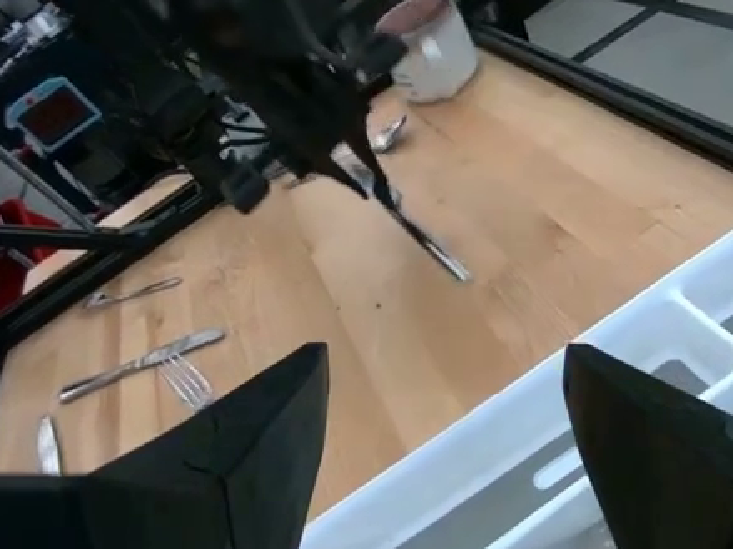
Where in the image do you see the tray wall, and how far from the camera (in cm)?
(730, 301), 29.8 cm

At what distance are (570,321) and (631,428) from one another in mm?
294

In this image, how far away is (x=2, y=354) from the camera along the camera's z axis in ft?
2.386

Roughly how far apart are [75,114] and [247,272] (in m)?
2.309

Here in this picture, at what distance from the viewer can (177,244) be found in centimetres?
69.8

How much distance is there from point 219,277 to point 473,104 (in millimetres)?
336

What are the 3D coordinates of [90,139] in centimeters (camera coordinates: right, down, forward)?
(-129.6, -63.9, 259.9)

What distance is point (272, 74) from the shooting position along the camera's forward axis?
0.373 m

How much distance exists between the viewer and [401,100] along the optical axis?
66.1 cm

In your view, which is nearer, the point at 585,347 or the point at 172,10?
the point at 585,347

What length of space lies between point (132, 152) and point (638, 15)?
2342mm

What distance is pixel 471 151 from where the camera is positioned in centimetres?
52.7

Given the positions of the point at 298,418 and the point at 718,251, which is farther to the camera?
the point at 718,251

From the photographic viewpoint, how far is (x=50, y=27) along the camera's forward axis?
2343mm

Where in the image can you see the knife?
[413,232]

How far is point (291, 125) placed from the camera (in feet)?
1.284

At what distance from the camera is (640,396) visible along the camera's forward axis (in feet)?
0.257

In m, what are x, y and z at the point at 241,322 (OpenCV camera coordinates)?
(-0.120, 0.047, 0.531)

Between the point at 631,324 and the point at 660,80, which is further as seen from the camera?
the point at 660,80
